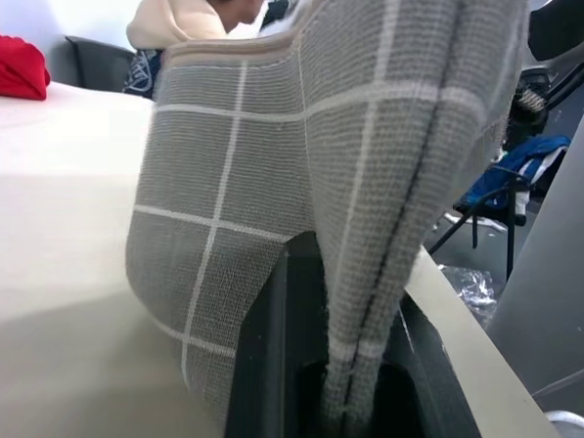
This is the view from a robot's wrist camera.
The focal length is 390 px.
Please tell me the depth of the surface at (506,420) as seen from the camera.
~15.5 cm.
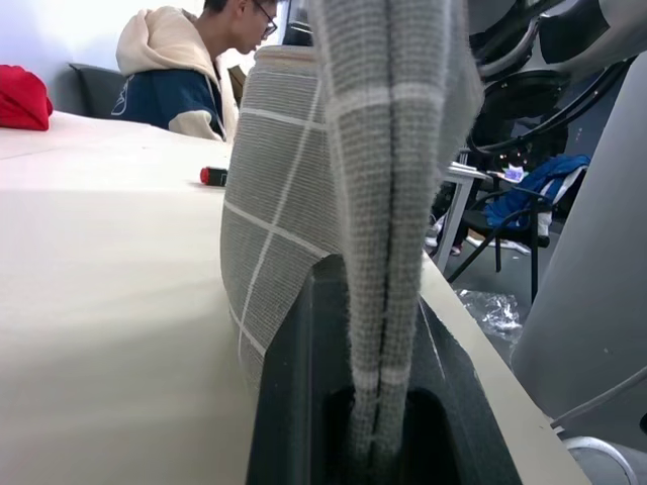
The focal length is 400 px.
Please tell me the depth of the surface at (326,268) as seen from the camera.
~8.2 cm.
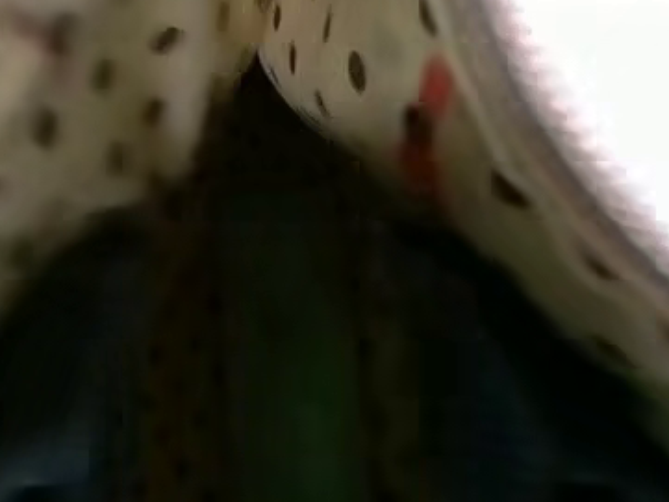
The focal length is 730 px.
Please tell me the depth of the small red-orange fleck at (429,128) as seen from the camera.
~6.3 cm.
